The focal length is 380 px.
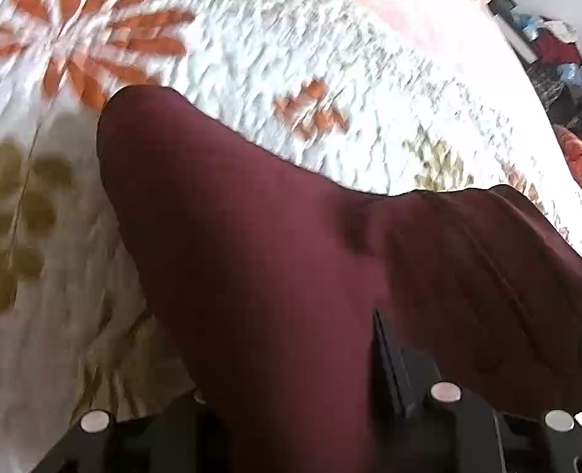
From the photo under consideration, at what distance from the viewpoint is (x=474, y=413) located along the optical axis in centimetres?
6.9

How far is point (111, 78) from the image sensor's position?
0.701ft

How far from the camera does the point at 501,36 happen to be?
1050mm

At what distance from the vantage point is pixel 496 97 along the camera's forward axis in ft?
2.139

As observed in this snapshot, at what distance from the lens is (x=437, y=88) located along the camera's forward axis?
48.0cm

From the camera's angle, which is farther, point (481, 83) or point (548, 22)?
point (548, 22)

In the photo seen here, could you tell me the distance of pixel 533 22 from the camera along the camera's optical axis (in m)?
1.611

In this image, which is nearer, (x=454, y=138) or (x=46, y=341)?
(x=46, y=341)

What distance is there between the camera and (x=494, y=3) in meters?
1.438

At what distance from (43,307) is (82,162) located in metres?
0.081

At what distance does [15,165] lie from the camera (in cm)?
16.6

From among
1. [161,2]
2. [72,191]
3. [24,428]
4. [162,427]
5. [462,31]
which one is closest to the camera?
[162,427]

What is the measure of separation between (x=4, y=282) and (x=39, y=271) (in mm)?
21

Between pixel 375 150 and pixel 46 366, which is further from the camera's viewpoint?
pixel 375 150

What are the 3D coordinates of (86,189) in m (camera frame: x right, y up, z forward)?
(-0.112, 0.025, 0.187)

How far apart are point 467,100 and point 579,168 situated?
0.970 meters

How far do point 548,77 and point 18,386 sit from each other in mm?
2708

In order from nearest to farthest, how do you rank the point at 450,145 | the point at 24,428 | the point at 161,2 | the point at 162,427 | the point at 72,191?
1. the point at 162,427
2. the point at 24,428
3. the point at 72,191
4. the point at 161,2
5. the point at 450,145

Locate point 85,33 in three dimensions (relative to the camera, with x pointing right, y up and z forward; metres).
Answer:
(-0.146, 0.139, 0.212)

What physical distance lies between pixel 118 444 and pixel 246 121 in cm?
23.3

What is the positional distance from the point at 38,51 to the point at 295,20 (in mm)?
252

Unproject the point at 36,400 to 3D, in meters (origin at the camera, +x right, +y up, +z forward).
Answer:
(-0.122, -0.076, 0.140)

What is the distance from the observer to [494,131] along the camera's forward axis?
55.8 cm
